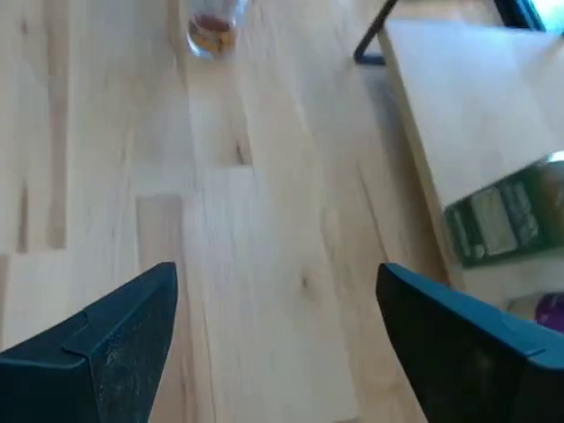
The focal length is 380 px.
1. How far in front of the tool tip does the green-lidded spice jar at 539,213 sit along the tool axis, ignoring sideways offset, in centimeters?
about 7.7 centimeters
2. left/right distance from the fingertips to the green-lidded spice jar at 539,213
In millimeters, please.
right: 134 millimeters
